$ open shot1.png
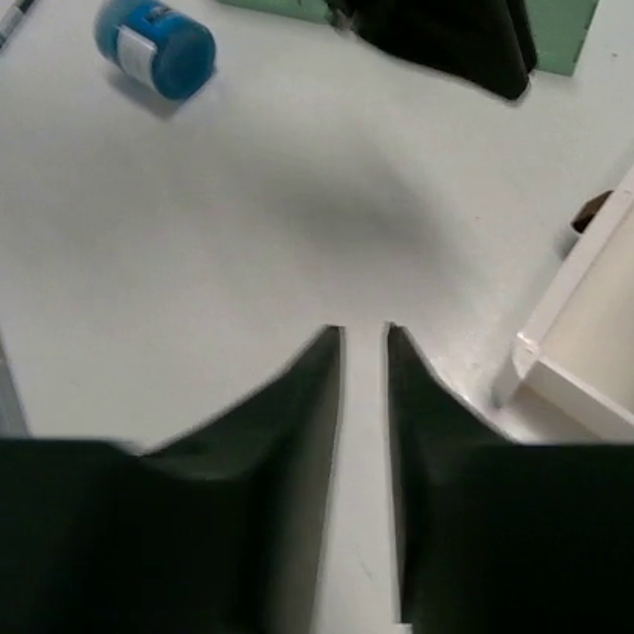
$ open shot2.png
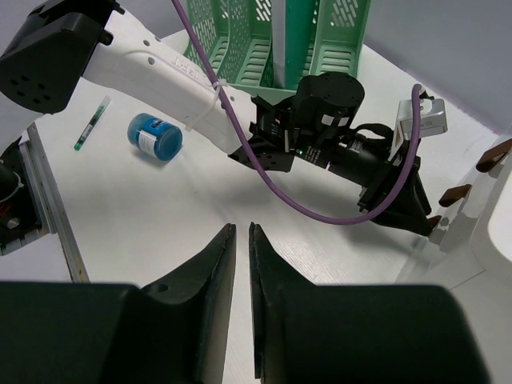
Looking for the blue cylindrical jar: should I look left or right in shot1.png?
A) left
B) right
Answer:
A)
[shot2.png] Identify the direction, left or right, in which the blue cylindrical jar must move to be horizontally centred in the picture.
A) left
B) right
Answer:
B)
